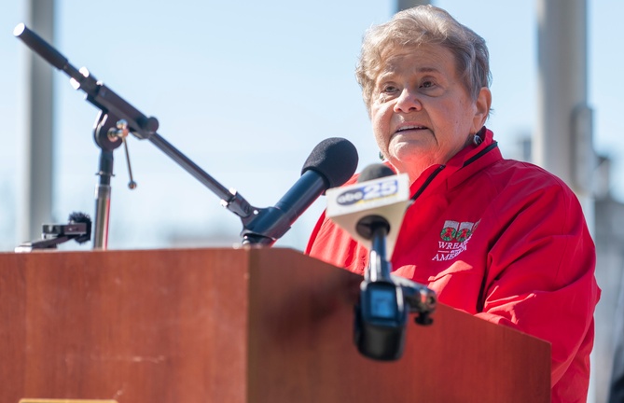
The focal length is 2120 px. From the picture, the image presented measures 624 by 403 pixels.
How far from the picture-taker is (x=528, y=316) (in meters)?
3.71

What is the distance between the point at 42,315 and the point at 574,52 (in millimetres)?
6771

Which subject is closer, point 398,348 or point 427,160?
point 398,348

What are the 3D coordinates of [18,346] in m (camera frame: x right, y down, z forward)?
(-0.38, 0.19, 2.78)

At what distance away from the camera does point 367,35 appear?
4.99m

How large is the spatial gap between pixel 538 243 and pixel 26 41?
3.49ft

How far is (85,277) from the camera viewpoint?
8.81 feet

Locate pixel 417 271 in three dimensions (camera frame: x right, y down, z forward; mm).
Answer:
(205, 137, 4117)

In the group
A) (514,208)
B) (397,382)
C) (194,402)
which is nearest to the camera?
(194,402)

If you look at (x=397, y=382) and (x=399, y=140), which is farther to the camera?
(x=399, y=140)

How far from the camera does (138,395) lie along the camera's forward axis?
2.58 metres

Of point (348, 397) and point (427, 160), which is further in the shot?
point (427, 160)

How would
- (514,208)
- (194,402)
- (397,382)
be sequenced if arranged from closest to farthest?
(194,402), (397,382), (514,208)

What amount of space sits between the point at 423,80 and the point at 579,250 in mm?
847

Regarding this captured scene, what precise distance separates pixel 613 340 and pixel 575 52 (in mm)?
2754

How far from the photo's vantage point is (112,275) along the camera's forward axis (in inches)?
104

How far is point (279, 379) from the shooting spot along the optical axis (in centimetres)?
254

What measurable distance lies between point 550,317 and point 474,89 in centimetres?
120

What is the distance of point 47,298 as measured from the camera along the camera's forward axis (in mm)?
2735

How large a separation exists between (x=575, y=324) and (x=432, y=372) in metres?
0.77

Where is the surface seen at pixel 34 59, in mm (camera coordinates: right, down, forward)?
(-1564, -800, 11979)

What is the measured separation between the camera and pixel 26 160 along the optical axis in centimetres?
1198

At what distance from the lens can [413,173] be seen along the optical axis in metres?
4.82
